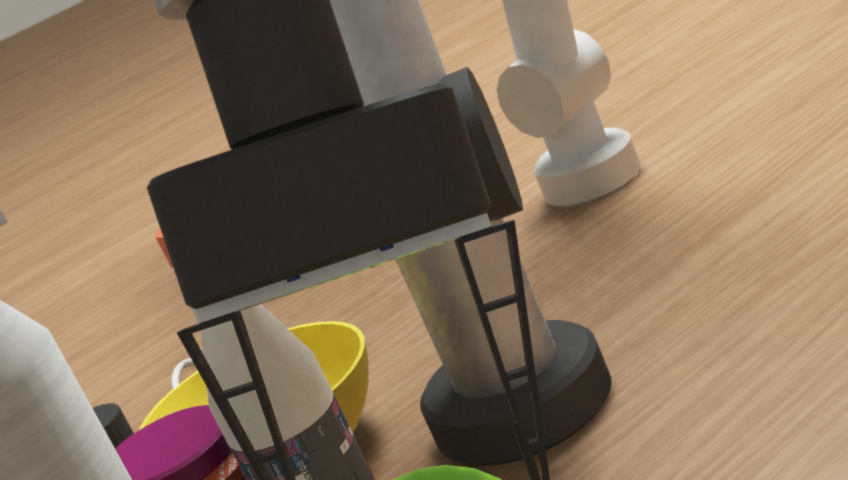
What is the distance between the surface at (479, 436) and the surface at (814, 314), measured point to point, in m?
0.216 m
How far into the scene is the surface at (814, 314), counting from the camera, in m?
0.828 m
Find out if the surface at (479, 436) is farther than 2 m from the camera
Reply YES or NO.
NO
